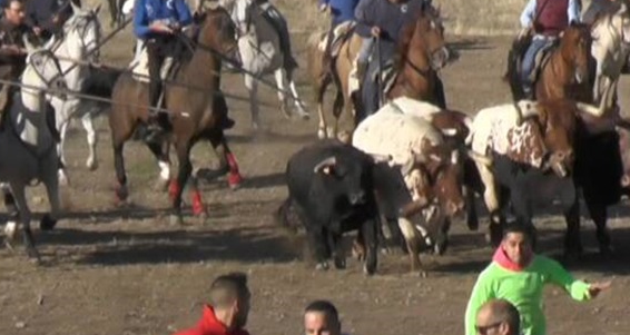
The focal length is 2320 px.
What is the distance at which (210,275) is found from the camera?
18.8 meters

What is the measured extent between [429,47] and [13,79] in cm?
372

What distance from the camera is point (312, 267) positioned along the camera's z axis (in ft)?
62.3

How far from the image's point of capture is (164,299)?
1789 centimetres

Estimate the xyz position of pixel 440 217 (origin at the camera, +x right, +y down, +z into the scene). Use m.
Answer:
(1.01, 0.40, 18.64)

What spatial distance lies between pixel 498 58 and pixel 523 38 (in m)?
13.8

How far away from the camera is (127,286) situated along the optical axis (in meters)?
18.4

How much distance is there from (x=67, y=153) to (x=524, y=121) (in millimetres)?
8145

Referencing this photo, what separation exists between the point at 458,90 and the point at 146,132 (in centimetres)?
1013

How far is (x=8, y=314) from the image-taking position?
56.7 feet

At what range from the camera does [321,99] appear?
26073 millimetres

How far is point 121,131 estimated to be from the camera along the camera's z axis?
2247 cm

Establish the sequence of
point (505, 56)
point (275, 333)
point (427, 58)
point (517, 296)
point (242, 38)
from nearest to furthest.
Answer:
1. point (517, 296)
2. point (275, 333)
3. point (427, 58)
4. point (242, 38)
5. point (505, 56)

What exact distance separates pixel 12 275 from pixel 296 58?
17.2 metres

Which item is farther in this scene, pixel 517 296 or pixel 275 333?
pixel 275 333

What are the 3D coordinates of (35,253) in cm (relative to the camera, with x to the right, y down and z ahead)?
(-234, 72, 1940)

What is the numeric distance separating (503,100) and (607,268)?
37.7 ft

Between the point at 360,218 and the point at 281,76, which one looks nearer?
the point at 360,218

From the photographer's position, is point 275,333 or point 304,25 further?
point 304,25

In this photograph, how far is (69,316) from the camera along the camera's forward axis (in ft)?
56.5

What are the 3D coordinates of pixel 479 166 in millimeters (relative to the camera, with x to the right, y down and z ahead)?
(1337, -9, 18897)

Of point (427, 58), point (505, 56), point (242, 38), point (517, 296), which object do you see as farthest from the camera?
point (505, 56)

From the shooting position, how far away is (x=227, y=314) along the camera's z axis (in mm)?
9680
